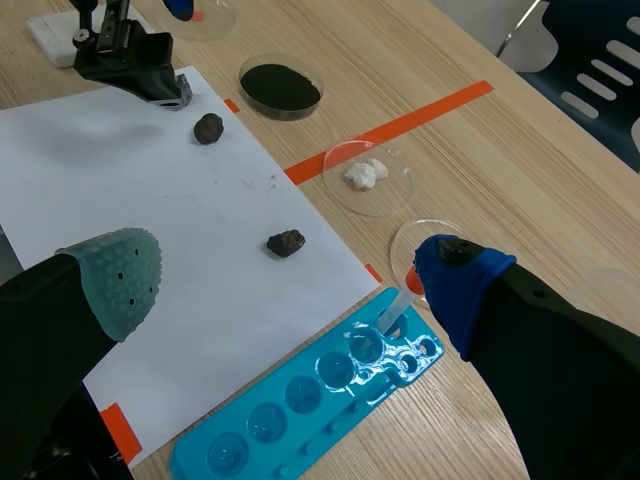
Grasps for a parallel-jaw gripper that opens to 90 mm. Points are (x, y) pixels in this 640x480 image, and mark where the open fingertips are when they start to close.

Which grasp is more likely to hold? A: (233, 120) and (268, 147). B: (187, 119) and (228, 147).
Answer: B

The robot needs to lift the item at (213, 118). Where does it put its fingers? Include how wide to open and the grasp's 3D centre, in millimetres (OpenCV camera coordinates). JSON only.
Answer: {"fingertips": [[193, 120], [224, 146]], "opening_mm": 41, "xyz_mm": [-108, -96, 359]}

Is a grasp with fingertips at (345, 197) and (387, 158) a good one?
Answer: Yes

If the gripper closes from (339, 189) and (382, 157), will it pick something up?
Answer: Yes

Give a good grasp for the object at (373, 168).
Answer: [[348, 156], [384, 198]]

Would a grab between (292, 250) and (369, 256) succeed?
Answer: No

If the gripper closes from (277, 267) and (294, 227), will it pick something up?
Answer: Yes

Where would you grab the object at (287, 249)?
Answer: [[282, 228], [289, 269]]

